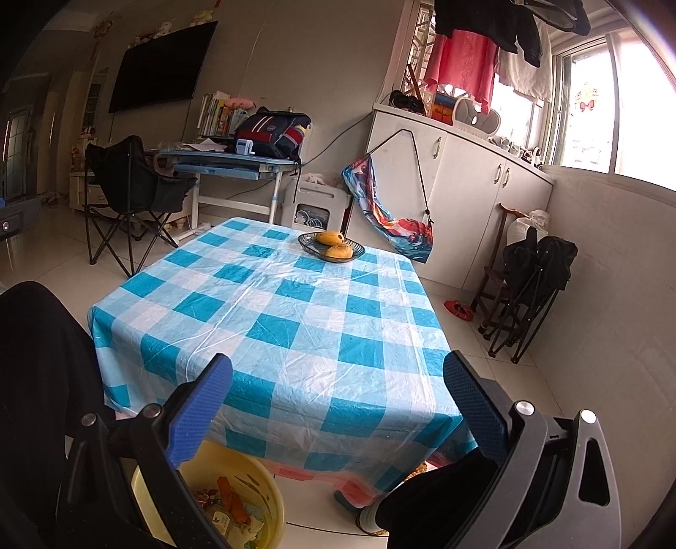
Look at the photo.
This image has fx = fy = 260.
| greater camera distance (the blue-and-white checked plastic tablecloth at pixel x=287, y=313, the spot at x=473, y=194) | The spot at x=473, y=194 |
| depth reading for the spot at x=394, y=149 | 1.194 m |
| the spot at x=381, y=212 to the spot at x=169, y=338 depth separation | 1.076 m |
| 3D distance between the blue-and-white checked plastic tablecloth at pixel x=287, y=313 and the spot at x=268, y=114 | 1.220 m |
